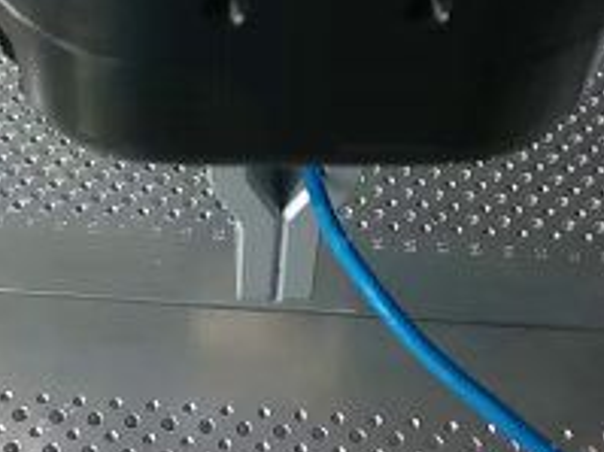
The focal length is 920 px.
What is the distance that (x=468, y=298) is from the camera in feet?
1.841

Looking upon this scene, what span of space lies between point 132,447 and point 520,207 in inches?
11.69

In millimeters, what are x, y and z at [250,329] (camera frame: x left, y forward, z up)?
(30, 530, -60)

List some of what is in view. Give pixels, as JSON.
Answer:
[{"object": "blue cable", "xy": [465, 386]}]

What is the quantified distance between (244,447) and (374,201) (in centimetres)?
19.8

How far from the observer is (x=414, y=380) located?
520 mm

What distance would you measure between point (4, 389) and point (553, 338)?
312mm

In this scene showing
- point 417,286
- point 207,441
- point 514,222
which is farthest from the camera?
point 514,222

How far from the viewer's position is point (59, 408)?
48.4cm

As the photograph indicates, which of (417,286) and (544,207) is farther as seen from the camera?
(544,207)

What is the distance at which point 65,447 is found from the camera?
469 mm

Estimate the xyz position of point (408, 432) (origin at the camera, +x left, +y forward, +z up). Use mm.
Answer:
(-56, 497, -110)

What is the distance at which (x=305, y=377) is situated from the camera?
51.3cm

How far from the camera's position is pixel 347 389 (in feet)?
1.677

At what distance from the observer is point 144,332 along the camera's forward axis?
1.708ft

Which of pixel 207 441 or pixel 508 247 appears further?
pixel 508 247

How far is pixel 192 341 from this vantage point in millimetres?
520

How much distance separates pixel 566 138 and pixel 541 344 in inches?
7.10
